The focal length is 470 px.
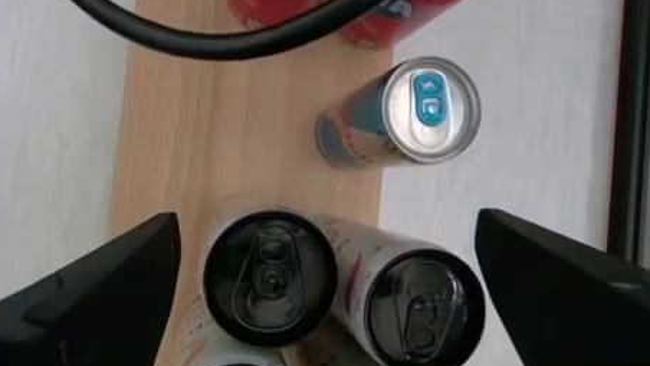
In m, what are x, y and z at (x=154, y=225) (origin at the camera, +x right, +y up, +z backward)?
(-0.036, -0.009, -0.095)

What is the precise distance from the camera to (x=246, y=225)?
0.603ft

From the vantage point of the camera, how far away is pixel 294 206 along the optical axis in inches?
13.52

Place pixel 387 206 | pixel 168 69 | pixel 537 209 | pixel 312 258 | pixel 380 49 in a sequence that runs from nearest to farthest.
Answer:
pixel 312 258 < pixel 168 69 < pixel 380 49 < pixel 387 206 < pixel 537 209

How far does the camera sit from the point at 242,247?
0.183 meters

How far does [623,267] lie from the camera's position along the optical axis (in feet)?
0.287

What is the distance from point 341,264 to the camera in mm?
229

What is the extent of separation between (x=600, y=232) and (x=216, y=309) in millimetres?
417

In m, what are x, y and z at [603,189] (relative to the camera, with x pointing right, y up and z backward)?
(0.263, -0.005, -0.467)

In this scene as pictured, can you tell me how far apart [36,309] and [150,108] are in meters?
0.280

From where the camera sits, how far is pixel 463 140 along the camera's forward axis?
229 millimetres

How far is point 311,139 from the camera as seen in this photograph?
347 millimetres

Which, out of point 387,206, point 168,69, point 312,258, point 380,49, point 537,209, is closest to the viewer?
point 312,258

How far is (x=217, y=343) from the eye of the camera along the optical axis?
19.6 centimetres

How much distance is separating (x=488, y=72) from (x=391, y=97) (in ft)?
0.814

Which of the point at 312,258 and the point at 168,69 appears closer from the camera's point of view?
the point at 312,258

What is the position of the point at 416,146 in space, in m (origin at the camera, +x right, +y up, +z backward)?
(0.042, 0.018, -0.224)

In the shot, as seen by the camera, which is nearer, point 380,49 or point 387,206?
point 380,49

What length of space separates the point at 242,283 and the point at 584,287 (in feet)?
0.416

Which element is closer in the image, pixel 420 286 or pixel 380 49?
pixel 420 286

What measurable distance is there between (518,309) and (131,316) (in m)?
0.074

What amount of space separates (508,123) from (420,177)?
0.328ft

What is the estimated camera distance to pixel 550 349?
0.293 feet
